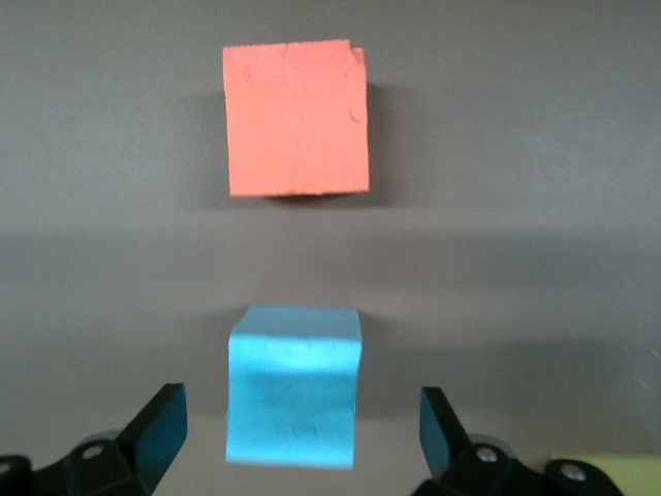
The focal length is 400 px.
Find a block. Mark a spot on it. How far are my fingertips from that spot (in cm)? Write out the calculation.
Where the fingertips would meet: at (306, 395), depth ~ 16.4 cm
Block: at (294, 355), depth ~ 17.8 cm
Forward = object depth - fingertip depth = 17.8 - 16.4 = 1.4 cm
Right of the fingertips ~ -0.6 cm
Down from the fingertips ~ -1.2 cm
Distance = sqrt(forward**2 + right**2 + down**2) = sqrt(1.4**2 + (-0.6)**2 + (-1.2)**2) = 1.9 cm
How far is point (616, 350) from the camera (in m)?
0.232
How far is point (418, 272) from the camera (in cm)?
22.9
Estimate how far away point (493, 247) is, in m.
0.227
